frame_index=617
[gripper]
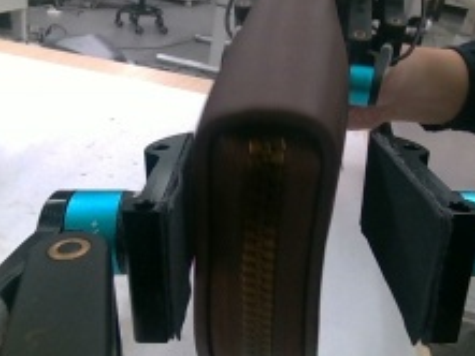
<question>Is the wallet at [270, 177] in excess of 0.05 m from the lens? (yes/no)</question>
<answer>yes</answer>
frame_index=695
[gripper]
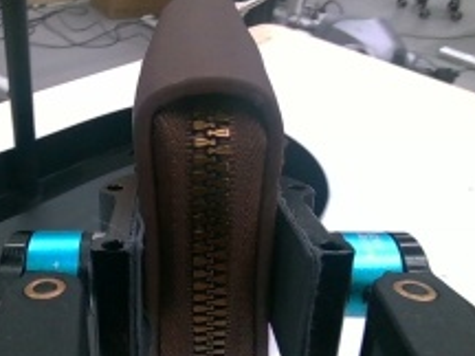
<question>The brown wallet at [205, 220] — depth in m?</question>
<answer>about 0.089 m</answer>
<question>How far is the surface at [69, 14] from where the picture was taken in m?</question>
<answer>about 2.404 m</answer>
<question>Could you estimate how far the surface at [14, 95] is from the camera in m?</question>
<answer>about 0.233 m</answer>
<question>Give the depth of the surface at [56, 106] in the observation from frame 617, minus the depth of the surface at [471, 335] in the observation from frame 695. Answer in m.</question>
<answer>0.370 m</answer>
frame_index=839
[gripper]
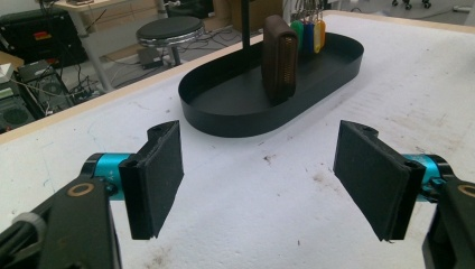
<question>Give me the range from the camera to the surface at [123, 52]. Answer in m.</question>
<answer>about 2.215 m</answer>
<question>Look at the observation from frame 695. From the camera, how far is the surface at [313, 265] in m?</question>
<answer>about 0.079 m</answer>
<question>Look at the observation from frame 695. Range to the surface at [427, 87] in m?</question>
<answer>about 0.519 m</answer>
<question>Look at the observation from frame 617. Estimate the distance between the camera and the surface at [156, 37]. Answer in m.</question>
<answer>about 3.206 m</answer>
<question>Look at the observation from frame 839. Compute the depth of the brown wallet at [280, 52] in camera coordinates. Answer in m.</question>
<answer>about 0.259 m</answer>
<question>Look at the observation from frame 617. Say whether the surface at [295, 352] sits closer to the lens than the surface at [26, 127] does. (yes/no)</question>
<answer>yes</answer>
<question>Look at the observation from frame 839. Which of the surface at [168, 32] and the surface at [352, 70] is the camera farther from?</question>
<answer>the surface at [168, 32]</answer>
